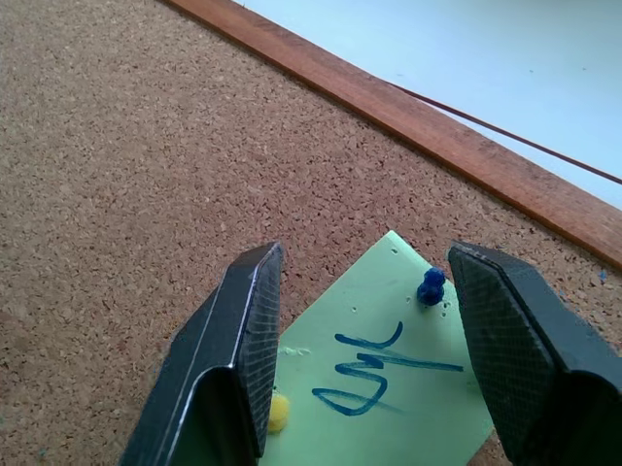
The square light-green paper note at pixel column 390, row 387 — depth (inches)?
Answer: It's about 3.9 in away.
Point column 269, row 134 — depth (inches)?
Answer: It's about 5.6 in away.
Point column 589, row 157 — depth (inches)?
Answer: It's about 5.3 in away.
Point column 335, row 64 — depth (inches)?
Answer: It's about 6.1 in away.
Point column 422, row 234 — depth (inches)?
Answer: It's about 4.7 in away.
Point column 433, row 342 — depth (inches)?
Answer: It's about 4.1 in away.
